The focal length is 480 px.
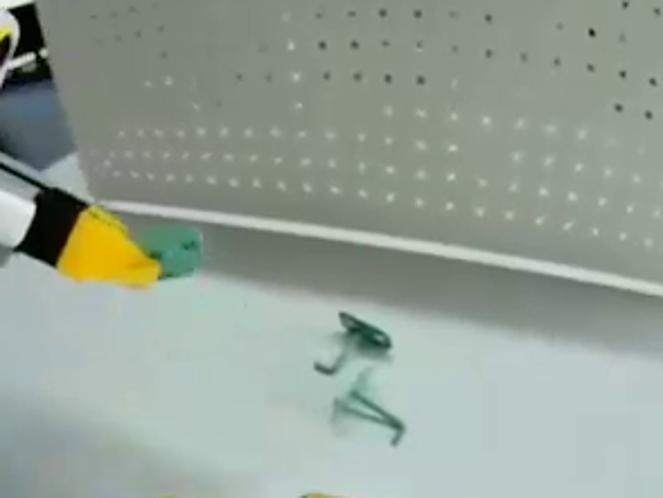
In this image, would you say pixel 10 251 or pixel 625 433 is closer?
pixel 10 251

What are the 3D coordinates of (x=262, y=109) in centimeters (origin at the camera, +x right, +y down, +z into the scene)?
(-5.7, -12.2, 40.2)

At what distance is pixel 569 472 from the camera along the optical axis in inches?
9.11

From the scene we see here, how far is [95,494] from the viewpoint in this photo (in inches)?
8.86

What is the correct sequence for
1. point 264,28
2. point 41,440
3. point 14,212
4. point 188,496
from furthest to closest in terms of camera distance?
point 264,28
point 41,440
point 188,496
point 14,212

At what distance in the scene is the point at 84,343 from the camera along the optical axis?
33.6 cm

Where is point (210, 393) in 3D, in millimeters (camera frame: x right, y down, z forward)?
(-77, 95, 295)

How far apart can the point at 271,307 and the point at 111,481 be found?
0.180m

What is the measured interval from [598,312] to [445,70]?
22.2cm

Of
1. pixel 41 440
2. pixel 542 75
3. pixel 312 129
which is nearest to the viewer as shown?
pixel 41 440

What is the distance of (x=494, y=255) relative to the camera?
15.84 inches

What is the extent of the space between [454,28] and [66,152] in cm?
238.6

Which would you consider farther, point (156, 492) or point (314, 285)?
point (314, 285)

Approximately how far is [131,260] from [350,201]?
0.254 metres

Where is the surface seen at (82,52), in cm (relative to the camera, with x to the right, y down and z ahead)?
(-25.1, -21.3, 42.2)

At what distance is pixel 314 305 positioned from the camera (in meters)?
0.368

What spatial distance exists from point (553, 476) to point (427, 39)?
0.979ft

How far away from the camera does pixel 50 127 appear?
2099 mm

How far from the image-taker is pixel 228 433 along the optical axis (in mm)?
267

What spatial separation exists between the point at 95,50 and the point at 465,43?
354 millimetres

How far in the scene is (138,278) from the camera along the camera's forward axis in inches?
7.92

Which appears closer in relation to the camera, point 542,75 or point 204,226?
point 542,75

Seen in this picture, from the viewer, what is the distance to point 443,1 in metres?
0.305
